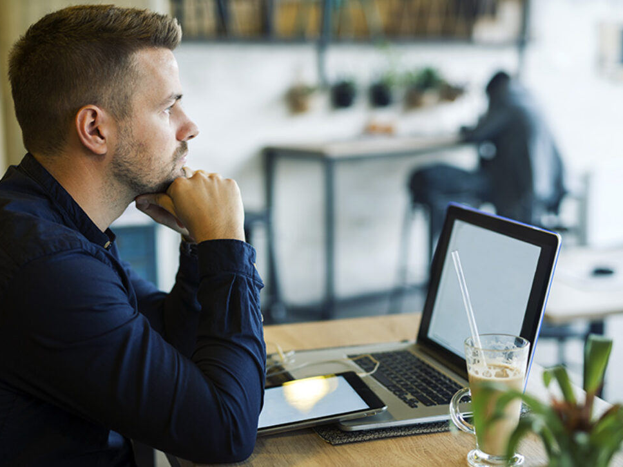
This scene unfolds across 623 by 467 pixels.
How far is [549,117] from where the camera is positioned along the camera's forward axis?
5675 mm

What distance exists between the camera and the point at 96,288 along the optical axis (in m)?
0.98

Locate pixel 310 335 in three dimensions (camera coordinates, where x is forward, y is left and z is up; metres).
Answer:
(1.57, 0.00, -0.22)

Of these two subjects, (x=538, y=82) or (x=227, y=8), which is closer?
(x=227, y=8)

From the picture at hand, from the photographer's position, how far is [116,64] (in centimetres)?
116

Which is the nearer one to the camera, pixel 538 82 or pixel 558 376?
pixel 558 376

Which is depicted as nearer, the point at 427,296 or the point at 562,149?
the point at 427,296

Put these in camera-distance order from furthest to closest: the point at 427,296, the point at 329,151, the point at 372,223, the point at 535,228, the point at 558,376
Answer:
the point at 372,223, the point at 329,151, the point at 427,296, the point at 535,228, the point at 558,376

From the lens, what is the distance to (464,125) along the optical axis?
4.86 meters

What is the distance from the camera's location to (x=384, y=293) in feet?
16.5

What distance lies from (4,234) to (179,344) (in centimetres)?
49

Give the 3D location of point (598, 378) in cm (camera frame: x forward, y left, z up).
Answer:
(77, -30, -15)

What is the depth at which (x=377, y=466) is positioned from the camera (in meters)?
0.96

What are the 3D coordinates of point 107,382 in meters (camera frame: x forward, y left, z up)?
(0.94, 0.26, -0.19)

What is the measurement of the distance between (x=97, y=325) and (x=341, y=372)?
18.1 inches

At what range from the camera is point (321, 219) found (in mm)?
4731

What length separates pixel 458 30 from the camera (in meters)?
5.33

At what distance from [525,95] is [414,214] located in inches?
41.1

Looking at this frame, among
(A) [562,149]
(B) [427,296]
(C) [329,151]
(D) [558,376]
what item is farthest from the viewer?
(A) [562,149]

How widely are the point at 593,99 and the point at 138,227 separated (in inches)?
165

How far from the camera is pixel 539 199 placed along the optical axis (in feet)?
14.0

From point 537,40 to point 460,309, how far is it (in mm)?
4749

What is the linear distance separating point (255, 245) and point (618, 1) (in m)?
3.71
